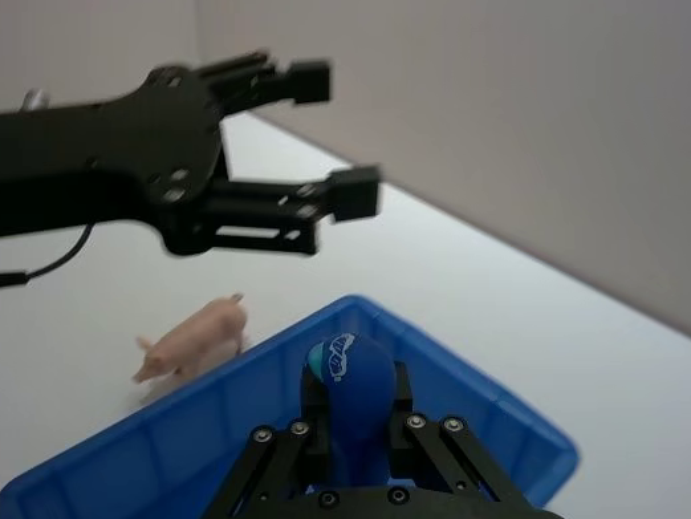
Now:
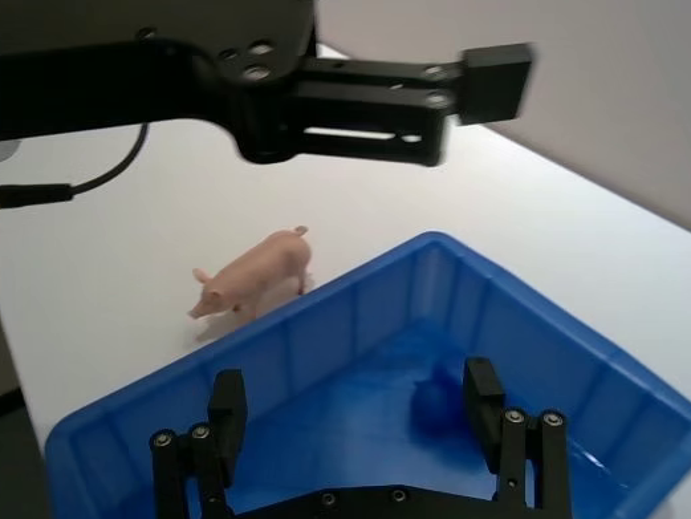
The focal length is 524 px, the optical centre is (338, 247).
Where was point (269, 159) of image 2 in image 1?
[189, 252]
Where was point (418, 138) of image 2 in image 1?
[297, 235]
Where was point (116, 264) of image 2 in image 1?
[61, 334]
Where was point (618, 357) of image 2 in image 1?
[505, 399]
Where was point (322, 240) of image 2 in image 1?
[258, 305]
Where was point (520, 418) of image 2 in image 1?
on the gripper
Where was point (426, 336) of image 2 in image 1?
hidden
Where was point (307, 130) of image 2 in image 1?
[218, 230]
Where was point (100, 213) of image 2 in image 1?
[45, 285]
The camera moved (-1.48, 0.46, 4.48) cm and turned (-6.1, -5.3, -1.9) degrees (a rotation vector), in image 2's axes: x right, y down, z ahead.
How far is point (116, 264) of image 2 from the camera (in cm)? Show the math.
Same point in image 1: (61, 334)
Lens distortion: small
With the camera's turn undone = (61, 334) rotated by (6.1, 5.3, 1.9) degrees = (121, 267)
Parallax in x = 121 - 116 = 5 px, too small to triangulate
Estimated depth ≈ 41.9 cm
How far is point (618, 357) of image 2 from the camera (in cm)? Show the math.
Same point in image 1: (505, 399)
Lens distortion: small
With the camera's turn undone = (505, 399) rotated by (6.1, 5.3, 1.9) degrees = (551, 350)
Parallax in x = 551 - 618 = -67 px
Pixels from centre = 551 - 338 = 213 px
Depth = (focal length · move right - pixels from centre · move ahead) / parallax = (524 · (-1.48) - 213 · 4.48) / (-67) = (-775.52 - 954.24) / (-67) = -1729.76 / (-67) = 25.8 cm
